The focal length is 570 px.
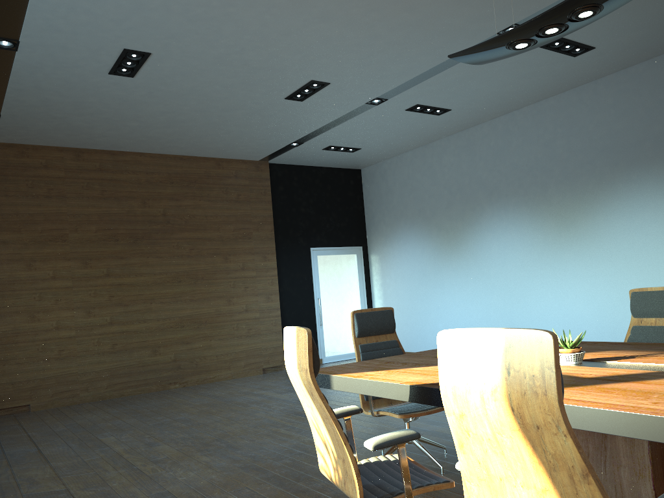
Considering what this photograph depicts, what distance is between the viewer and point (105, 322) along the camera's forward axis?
8.48m

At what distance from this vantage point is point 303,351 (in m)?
2.36

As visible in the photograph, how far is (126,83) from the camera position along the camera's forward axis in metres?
6.21

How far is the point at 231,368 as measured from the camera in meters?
9.53

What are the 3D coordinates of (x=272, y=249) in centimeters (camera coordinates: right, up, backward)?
(-106, 46, -1012)

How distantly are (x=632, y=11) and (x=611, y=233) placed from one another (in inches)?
108

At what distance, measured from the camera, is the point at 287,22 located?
202 inches

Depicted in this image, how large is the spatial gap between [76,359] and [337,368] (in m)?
6.02

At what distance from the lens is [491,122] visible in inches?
344

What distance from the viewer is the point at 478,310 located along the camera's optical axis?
914 cm

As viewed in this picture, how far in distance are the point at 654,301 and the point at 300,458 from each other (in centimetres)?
279

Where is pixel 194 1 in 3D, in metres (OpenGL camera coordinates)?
(-1.11, 2.22, -4.66)

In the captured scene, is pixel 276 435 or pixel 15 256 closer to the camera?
pixel 276 435

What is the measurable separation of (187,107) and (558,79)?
4.65 m

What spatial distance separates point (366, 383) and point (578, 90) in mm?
6255

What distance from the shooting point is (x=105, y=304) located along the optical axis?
27.9ft

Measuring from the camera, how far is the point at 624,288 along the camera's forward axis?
23.5ft

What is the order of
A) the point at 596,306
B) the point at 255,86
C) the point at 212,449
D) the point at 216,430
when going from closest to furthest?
the point at 212,449 → the point at 216,430 → the point at 255,86 → the point at 596,306

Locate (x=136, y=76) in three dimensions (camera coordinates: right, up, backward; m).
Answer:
(-2.06, 2.10, -6.05)

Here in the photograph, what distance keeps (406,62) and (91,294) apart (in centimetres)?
548

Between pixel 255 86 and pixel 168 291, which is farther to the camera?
pixel 168 291

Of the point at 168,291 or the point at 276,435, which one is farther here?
the point at 168,291

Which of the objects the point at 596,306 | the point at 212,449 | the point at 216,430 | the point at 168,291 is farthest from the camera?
the point at 168,291
